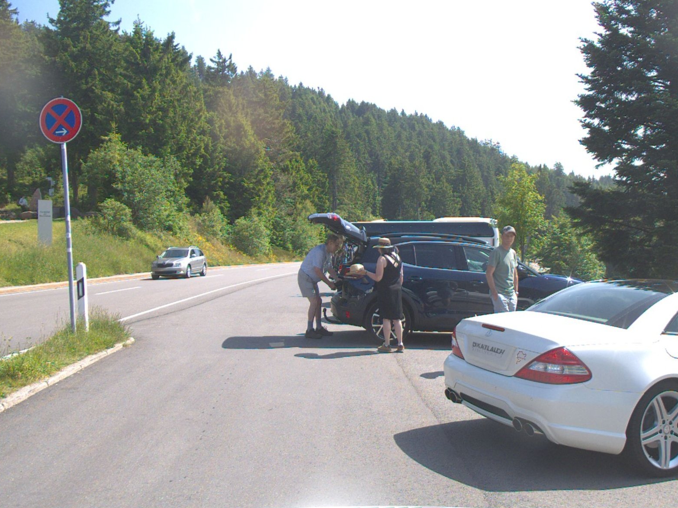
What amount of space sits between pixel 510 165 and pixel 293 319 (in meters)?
15.1

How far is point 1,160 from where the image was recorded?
62.6m

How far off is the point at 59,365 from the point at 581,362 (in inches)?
233

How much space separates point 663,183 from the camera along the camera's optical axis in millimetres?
17444

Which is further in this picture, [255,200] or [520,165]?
[255,200]

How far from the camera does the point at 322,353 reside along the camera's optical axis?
980 cm

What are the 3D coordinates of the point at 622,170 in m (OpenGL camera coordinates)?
(7.86, 2.22, -19.13)

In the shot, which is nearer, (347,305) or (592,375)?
(592,375)

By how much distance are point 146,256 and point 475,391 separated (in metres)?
42.9

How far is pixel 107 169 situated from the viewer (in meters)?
50.2

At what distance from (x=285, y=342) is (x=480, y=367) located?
5784mm

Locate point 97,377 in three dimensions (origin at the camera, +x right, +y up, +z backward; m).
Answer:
(-2.76, -1.34, -8.09)

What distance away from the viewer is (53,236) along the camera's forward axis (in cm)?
3796

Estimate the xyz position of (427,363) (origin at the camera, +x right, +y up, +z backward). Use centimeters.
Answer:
(115, -136, -908)

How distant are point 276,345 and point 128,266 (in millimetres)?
32715

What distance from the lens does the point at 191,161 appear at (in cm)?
7148

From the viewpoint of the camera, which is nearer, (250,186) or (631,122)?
(631,122)

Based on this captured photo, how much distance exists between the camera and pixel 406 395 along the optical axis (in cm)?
719

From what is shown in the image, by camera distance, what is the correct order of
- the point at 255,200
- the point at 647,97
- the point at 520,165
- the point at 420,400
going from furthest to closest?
the point at 255,200, the point at 520,165, the point at 647,97, the point at 420,400

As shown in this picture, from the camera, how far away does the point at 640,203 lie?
18.6 m

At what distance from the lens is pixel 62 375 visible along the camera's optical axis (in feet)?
25.9

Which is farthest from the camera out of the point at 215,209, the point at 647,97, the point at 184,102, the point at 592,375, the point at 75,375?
the point at 215,209

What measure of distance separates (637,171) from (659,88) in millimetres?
3163
